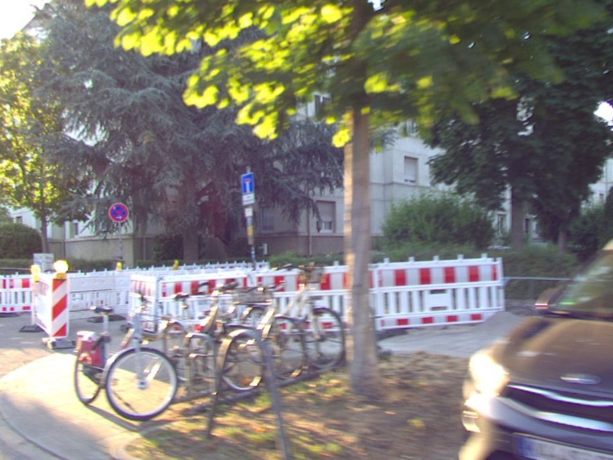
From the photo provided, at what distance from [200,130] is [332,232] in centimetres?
1266

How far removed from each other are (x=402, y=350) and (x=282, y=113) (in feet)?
12.1

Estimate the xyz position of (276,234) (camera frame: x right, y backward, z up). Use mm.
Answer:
(-1489, -33989, -250)

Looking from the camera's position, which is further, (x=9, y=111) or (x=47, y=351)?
(x=9, y=111)

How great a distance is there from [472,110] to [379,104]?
1449 millimetres

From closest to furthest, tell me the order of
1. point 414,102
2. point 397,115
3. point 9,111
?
1. point 414,102
2. point 397,115
3. point 9,111

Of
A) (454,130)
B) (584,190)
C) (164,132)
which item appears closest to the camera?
(584,190)

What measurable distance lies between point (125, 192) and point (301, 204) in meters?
7.00

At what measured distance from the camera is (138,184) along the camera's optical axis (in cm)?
2621

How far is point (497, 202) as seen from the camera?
485 inches

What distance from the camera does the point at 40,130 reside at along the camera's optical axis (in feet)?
78.8

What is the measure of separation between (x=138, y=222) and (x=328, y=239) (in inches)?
472

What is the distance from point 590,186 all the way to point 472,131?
3098mm

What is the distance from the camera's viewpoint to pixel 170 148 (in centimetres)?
2186

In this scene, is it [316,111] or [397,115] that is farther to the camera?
[397,115]

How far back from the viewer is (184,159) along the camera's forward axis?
903 inches

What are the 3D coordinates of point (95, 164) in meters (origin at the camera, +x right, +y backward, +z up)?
(-7.74, -24.42, 2.33)

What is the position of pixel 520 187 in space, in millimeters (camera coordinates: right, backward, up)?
(4072, -11953, 791)

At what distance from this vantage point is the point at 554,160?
1179 centimetres

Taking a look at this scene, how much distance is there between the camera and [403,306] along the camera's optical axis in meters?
11.3

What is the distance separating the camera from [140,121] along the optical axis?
2439cm

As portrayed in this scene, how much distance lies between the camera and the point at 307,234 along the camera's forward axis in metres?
33.4

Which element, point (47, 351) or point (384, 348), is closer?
point (384, 348)
